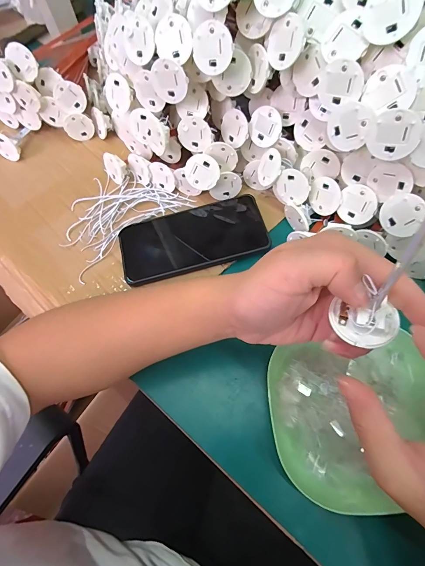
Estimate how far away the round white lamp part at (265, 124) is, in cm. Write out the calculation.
Edges: (265, 105), (265, 148)
True size ~ 4.6 cm
Apparent size = 148 - 105 = 43 px
Focal length ~ 310 px
Depth = focal length * true size / apparent size = 310 * 4.6 / 43 = 33.2 cm
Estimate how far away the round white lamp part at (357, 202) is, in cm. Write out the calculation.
Edges: (356, 184), (356, 226)
True size ~ 4.2 cm
Apparent size = 226 - 184 = 42 px
Depth = focal length * true size / apparent size = 310 * 4.2 / 42 = 31.0 cm
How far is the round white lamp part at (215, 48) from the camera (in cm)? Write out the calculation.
Edges: (211, 19), (211, 77)
True size ~ 5.2 cm
Apparent size = 77 - 19 = 58 px
Depth = focal length * true size / apparent size = 310 * 5.2 / 58 = 27.8 cm
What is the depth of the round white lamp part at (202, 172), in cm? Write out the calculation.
Edges: (202, 153), (202, 191)
True size ~ 4.2 cm
Apparent size = 191 - 153 = 38 px
Depth = focal length * true size / apparent size = 310 * 4.2 / 38 = 34.3 cm
